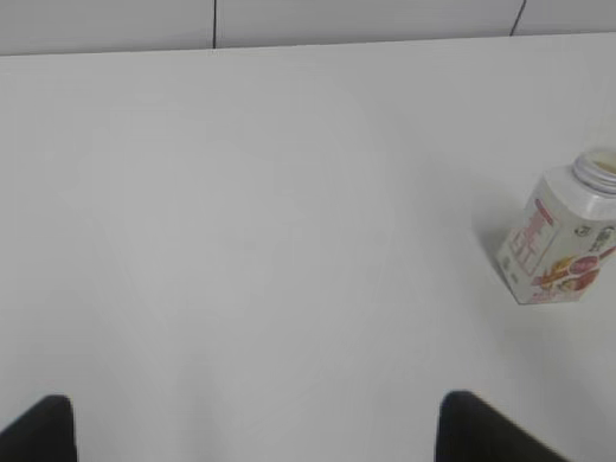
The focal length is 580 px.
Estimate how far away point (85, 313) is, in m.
0.43
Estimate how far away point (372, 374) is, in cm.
40.4
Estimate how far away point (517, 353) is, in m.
0.42
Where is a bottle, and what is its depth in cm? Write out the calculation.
Location: (556, 249)
Endpoints: (526, 304), (615, 151)
Size in the image = √((615 − 526)² + (304 − 151)²) = 177 px
Physical size ≈ 12.3 cm
Distance = focal length × physical size / size in the image = 580 × 12.3 / 177 = 40.3 cm
